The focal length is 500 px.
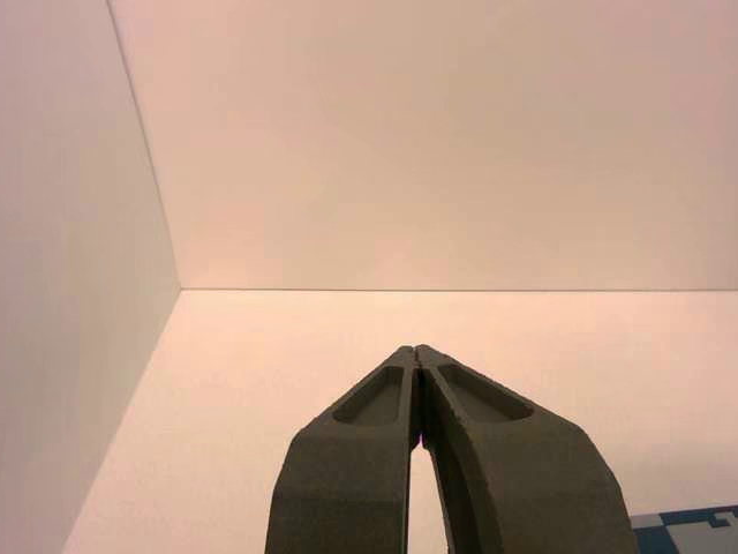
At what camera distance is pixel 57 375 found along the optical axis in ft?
1.45

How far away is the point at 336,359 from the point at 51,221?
33.9 cm

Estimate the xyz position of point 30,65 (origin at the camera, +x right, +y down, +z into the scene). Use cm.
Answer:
(-27.5, -17.3, 41.2)

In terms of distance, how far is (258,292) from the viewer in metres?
0.73

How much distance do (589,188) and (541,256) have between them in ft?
0.38

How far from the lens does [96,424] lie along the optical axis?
50.4cm

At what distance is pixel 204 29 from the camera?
0.54 m

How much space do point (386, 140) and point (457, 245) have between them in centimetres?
18.2

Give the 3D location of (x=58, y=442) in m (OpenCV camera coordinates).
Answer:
(-0.274, 0.146, 0.444)

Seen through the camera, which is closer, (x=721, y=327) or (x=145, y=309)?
(x=145, y=309)

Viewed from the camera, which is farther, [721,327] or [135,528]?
[721,327]

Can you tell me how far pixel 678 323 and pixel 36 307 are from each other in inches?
30.00

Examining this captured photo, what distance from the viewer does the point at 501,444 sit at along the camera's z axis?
0.08 metres

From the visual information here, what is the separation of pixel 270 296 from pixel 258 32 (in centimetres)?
34.4

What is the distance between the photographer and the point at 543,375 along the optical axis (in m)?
0.62

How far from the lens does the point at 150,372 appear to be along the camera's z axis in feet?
2.01

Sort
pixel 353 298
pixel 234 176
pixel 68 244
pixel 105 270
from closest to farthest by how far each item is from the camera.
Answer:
pixel 68 244 < pixel 105 270 < pixel 234 176 < pixel 353 298

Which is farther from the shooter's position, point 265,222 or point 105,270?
point 265,222

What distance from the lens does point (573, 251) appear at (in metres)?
0.71

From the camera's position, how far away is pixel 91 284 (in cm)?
49.8

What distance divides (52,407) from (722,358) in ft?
2.51

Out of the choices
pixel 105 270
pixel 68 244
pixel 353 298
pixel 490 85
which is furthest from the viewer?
pixel 353 298

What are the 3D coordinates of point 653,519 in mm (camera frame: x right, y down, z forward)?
(231, 197, 393)
